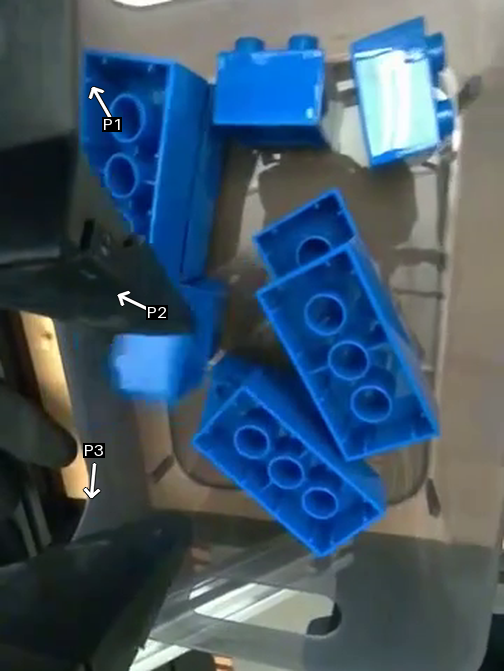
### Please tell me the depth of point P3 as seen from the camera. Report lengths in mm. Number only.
179

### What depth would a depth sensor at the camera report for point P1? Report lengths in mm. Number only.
139

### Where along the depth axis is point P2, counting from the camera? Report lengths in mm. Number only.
74

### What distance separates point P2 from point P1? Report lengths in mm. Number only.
95

